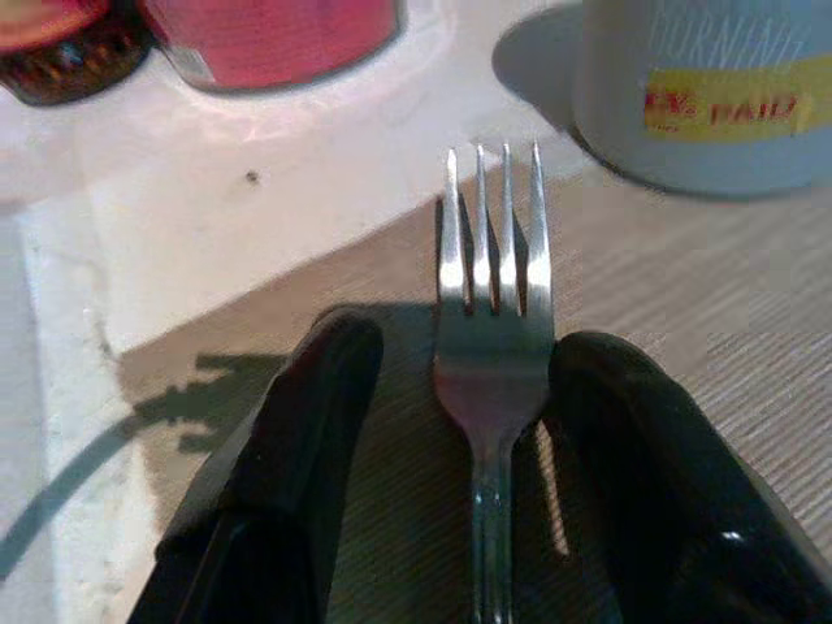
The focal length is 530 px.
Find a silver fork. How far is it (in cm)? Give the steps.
Pixel: (492, 347)
Edge pixels: (434, 380), (547, 386)
Size in the image = √((547 − 434)² + (386 − 380)²) = 113 px
Real size ≈ 2.3 cm
Distance = focal length × real size ÷ size in the image = 530 × 2.3 ÷ 113 = 10.8 cm
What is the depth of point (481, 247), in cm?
13.1
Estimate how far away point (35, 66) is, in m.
0.204
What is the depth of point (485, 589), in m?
0.087
